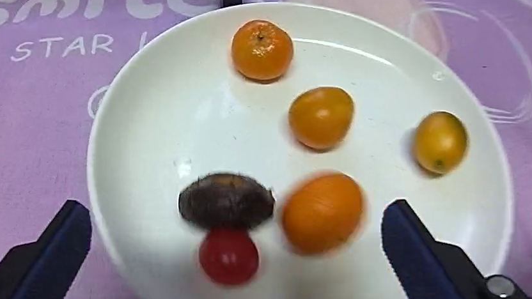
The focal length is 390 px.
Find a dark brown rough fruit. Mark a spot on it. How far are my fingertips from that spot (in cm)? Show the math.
Where the fingertips would meet: pixel (234, 203), depth: about 13.1 cm
Dark brown rough fruit: pixel (221, 200), depth: about 18.1 cm
Forward = object depth - fingertip depth = 18.1 - 13.1 = 5.0 cm
Right of the fingertips: about -0.6 cm
Down from the fingertips: about 1.2 cm
Total distance = sqrt(forward^2 + right^2 + down^2) = sqrt(5.0^2 + (-0.6)^2 + 1.2^2) = 5.2 cm
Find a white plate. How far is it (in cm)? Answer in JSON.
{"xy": [178, 116], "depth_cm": 25.0}
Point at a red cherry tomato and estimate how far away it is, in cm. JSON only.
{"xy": [228, 255], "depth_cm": 17.0}
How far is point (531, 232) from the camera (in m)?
0.206
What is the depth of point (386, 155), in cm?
24.2
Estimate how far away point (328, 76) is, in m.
0.283
